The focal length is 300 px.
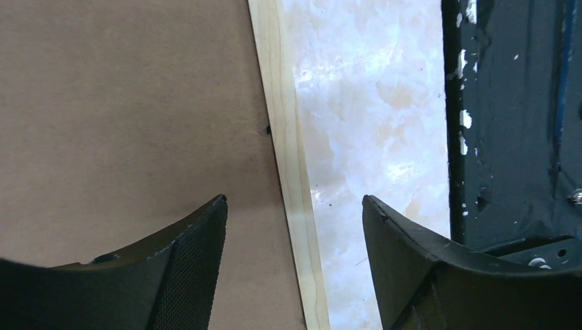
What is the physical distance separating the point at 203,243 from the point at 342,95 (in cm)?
10.6

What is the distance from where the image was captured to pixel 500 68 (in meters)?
0.168

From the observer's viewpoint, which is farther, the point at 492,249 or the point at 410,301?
the point at 492,249

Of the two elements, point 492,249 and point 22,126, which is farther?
point 492,249

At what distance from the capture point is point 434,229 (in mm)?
200

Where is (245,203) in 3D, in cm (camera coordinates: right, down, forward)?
(-3.0, 2.2, 17.4)

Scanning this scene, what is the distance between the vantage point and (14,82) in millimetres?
138

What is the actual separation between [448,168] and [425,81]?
0.188ft

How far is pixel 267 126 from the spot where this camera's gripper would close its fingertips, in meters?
0.045

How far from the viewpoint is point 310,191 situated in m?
0.179

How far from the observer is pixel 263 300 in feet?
0.646

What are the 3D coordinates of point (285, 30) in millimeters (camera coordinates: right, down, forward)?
(-5, -68, 151)

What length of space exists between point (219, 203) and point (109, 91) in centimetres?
7.9

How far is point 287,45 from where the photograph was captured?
0.153 metres

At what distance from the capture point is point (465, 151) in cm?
18.3

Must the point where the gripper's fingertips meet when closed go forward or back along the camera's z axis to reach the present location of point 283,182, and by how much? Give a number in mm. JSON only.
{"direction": "forward", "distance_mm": 25}

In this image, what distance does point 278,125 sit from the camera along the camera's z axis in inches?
6.47

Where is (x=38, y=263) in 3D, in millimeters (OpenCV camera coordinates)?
(-147, 56, 168)

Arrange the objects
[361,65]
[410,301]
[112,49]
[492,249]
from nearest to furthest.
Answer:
[410,301], [112,49], [361,65], [492,249]

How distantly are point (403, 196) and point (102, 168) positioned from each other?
0.176 meters

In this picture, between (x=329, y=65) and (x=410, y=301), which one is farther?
(x=329, y=65)

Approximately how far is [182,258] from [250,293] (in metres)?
0.120

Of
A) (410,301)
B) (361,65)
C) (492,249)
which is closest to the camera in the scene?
(410,301)

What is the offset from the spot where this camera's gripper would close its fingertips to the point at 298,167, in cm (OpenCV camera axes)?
(0.1, -1.8, 2.4)

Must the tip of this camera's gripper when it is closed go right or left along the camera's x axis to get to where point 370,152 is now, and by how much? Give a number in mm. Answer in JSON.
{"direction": "right", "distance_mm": 44}

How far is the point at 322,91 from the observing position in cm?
16.3

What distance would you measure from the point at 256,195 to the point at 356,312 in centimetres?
11.8
